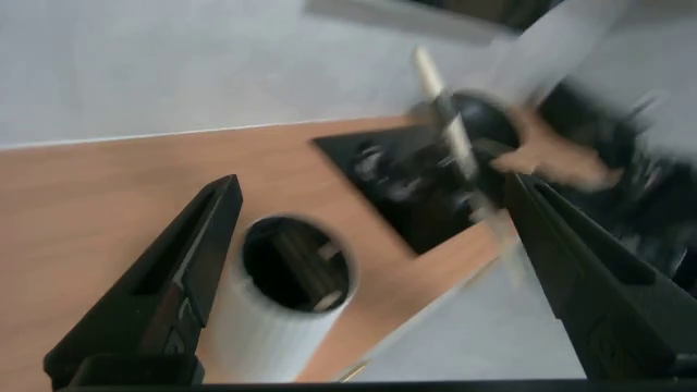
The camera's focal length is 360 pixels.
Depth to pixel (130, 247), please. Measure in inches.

20.1 inches

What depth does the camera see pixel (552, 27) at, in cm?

135.9 centimeters

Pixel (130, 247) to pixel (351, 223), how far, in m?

0.401 meters

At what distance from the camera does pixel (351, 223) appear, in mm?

745 millimeters

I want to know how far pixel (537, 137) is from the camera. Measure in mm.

1463 millimeters

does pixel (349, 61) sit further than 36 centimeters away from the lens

Yes

